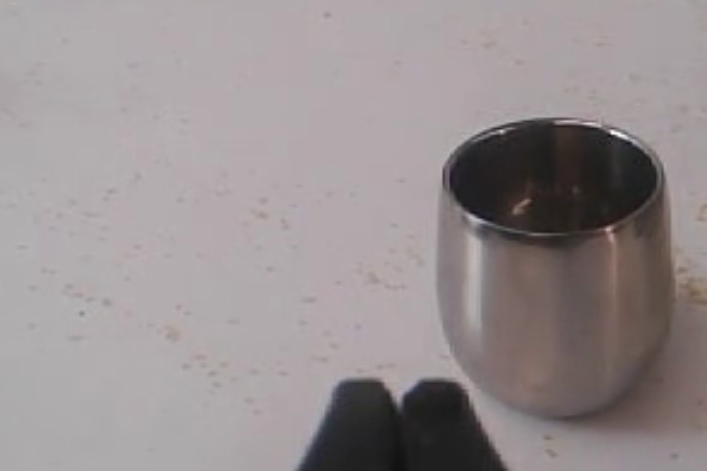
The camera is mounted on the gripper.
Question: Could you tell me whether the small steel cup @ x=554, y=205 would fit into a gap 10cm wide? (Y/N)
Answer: Y.

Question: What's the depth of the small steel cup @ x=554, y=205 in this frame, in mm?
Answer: 391mm.

